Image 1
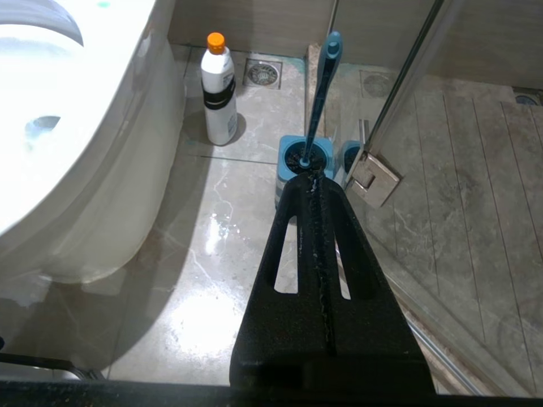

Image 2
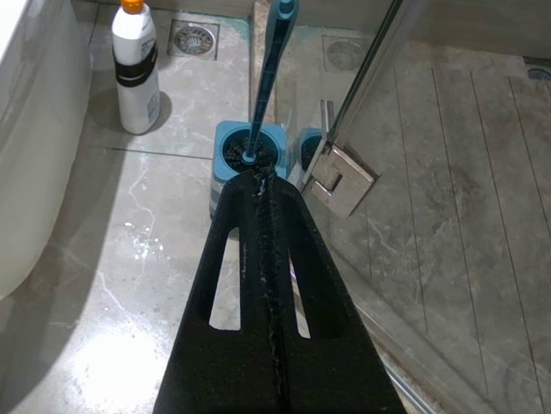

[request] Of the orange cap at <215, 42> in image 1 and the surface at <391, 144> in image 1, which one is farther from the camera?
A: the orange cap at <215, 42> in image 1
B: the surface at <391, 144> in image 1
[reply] A
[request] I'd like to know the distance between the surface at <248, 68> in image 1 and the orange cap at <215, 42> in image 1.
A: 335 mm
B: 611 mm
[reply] A
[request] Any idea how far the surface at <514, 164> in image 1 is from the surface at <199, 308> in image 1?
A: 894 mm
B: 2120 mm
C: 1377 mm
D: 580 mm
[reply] D
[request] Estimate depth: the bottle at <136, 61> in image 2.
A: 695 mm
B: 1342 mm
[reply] A
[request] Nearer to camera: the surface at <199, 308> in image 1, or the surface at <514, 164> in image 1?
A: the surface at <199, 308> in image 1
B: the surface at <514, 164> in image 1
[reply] B
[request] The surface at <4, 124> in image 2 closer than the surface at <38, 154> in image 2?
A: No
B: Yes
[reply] B
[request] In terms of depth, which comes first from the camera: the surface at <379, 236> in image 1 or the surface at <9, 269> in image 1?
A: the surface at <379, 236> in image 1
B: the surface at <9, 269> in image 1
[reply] B
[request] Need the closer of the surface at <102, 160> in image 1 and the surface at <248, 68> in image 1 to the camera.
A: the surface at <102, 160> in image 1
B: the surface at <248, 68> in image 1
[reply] A
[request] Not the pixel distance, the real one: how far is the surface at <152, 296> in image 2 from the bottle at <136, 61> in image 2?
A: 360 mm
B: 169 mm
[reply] A
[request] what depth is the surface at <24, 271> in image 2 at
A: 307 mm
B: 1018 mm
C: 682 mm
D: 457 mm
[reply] C
